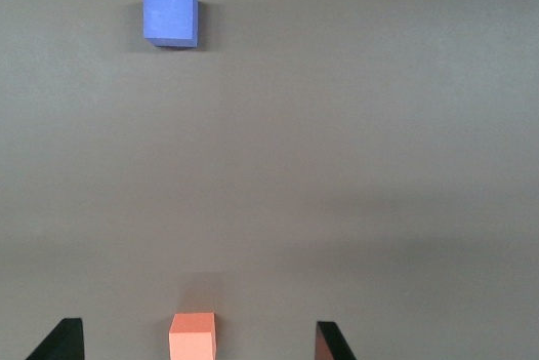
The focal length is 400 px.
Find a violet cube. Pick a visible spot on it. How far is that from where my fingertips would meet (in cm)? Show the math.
Where the fingertips would meet: at (202, 328), depth ≈ 16.4 cm
Violet cube: at (170, 15), depth ≈ 47.7 cm
Forward = object depth - fingertip depth = 47.7 - 16.4 = 31.3 cm
Right of the fingertips ≈ -6.0 cm
Down from the fingertips ≈ -26.3 cm
Straight-line distance = sqrt(forward^2 + right^2 + down^2) = sqrt(31.3^2 + (-6.0)^2 + (-26.3)^2) = 41.3 cm
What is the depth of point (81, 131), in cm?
56.1
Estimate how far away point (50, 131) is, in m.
0.56
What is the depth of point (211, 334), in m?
0.55
